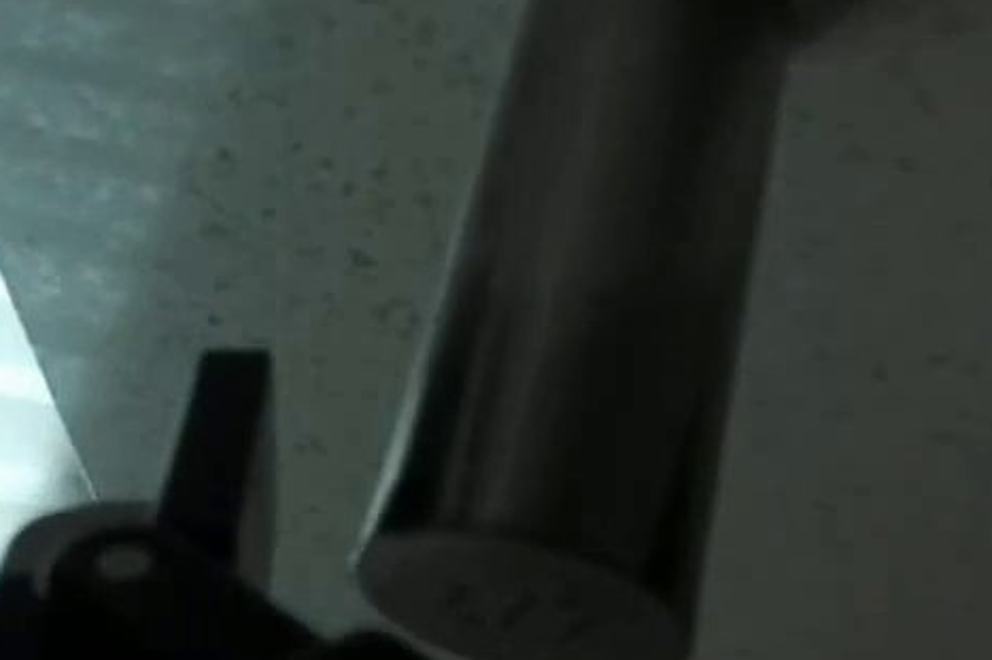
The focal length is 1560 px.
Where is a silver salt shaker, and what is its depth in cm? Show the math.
Pixel: (602, 289)
Edges: (455, 253), (738, 338)
Size in the image = sqrt((738 - 455)^2 + (338 - 253)^2) = 295 px
Physical size: about 3.0 cm
Distance from the camera = focal length * physical size / size in the image = 1560 * 3.0 / 295 = 15.9 cm
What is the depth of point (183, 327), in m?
0.293
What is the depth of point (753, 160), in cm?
16.8
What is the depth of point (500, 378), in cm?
14.8
